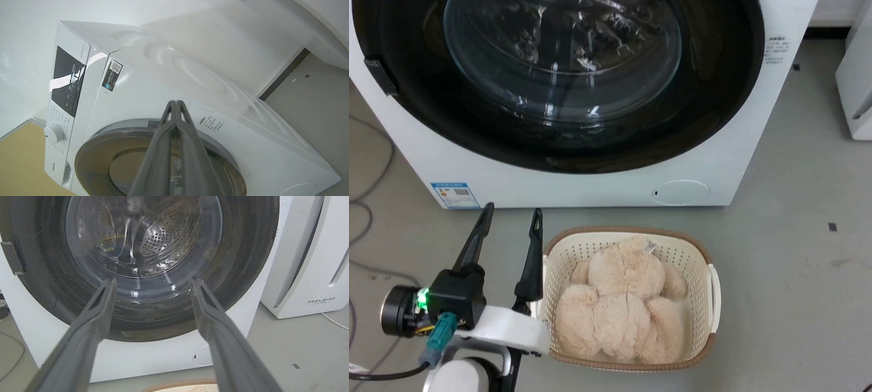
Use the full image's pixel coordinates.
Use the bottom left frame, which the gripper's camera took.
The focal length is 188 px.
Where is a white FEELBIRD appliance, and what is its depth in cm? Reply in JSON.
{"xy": [327, 254], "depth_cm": 65.9}
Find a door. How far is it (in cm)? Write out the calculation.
Pixel: (250, 216)
Edges: (5, 240), (273, 240)
Apparent span = 273 - 5 = 268 px
True span ≈ 48.6 cm
Distance from the camera = focal length · true span / apparent span = 188 · 48.6 / 268 = 34.1 cm
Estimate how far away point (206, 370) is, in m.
0.63
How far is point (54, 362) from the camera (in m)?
0.06
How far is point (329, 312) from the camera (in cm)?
87.2
